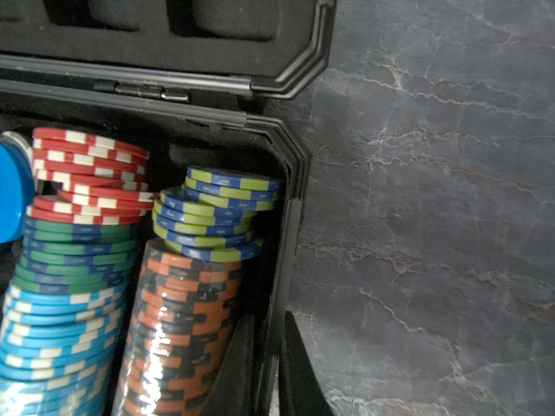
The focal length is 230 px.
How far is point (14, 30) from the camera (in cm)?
9.3
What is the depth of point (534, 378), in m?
0.111
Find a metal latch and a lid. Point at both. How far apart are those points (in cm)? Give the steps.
Metal latch: pixel (147, 91), depth ≈ 8.8 cm
Lid: pixel (163, 49), depth ≈ 8.4 cm
Offset in the image plane ≈ 1.5 cm
Depth offset = 8.8 - 8.4 = 0.4 cm
Total distance = sqrt(offset in the image plane^2 + depth offset^2) = sqrt(1.5^2 + 0.4^2) = 1.6 cm
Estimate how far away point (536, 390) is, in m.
0.110
